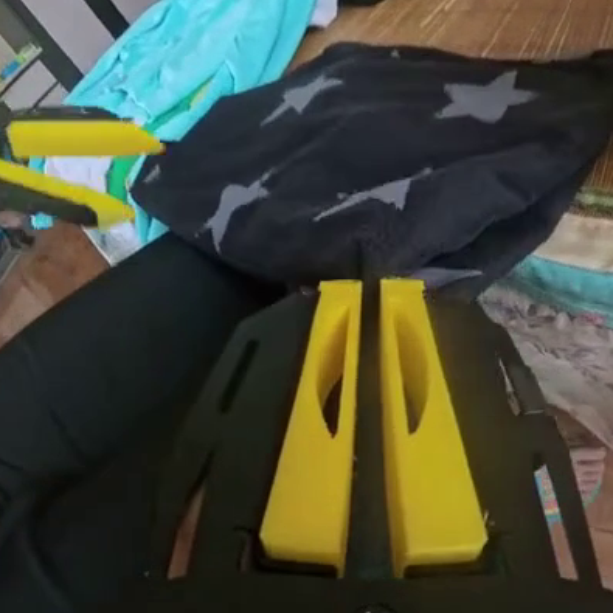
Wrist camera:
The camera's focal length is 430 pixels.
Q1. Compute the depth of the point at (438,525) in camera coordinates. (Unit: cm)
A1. 6.1 centimeters

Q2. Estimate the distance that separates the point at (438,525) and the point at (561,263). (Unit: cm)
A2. 24.8 centimeters

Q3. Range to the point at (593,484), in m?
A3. 0.607 meters

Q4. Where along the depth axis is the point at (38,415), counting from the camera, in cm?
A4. 35.0 centimeters

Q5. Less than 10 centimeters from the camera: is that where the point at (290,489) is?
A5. yes

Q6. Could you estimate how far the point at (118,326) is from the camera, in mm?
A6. 387 millimeters

